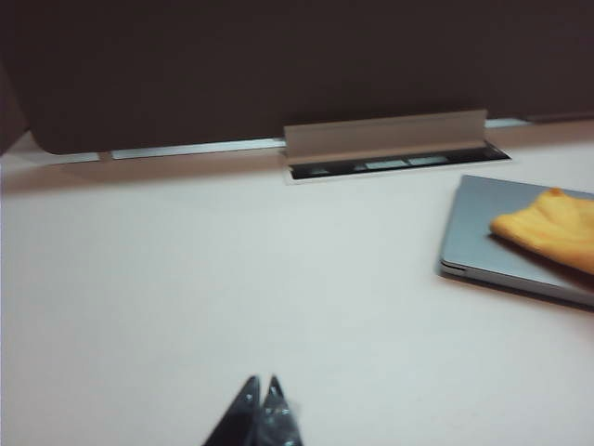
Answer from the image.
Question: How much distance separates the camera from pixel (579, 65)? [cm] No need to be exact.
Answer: about 77 cm

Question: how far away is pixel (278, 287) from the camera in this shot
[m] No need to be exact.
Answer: about 0.46 m

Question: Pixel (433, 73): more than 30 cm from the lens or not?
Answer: yes

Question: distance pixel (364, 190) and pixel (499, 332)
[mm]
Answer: about 303 mm

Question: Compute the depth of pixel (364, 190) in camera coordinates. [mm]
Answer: about 641 mm

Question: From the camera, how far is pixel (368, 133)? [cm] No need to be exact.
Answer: about 75 cm

